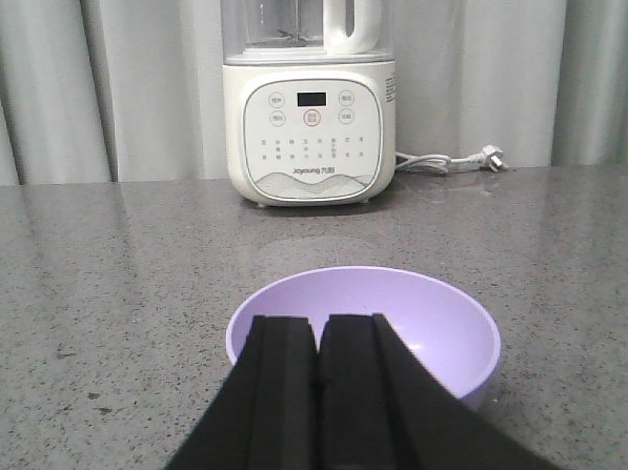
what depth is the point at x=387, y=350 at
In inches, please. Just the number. 3.8
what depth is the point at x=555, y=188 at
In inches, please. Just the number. 25.9
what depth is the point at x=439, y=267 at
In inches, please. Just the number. 17.9
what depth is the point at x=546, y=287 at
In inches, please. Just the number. 16.3
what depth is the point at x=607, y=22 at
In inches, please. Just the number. 27.6
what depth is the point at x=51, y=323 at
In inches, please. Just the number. 15.4
